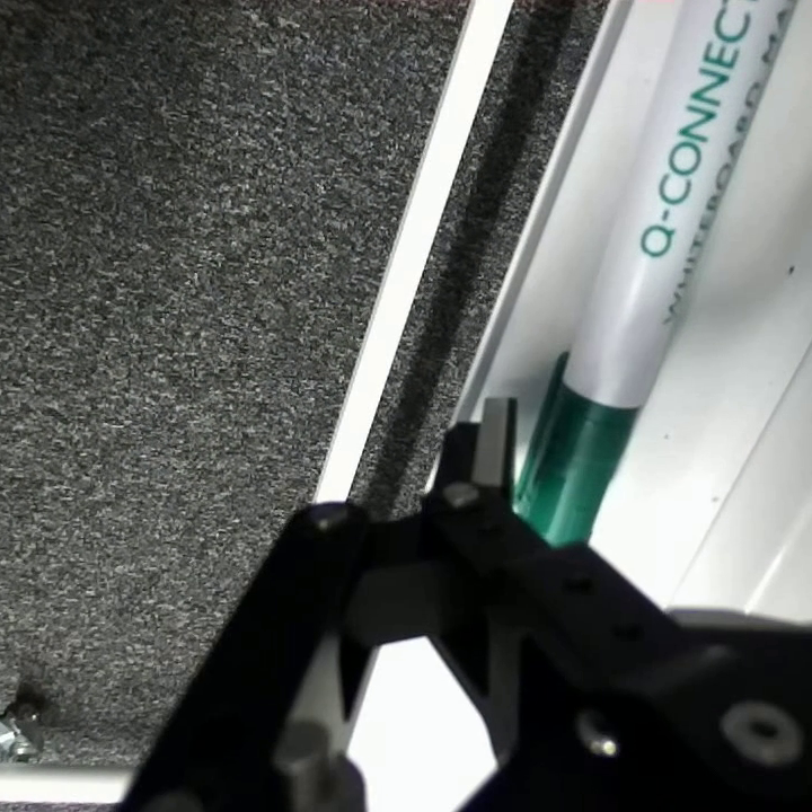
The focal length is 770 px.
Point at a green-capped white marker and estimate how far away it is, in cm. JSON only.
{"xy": [564, 492], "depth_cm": 17.2}
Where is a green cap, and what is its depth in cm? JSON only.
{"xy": [584, 430], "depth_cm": 16.3}
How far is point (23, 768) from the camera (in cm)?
91.2
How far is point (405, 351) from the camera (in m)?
0.868
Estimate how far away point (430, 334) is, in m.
0.868
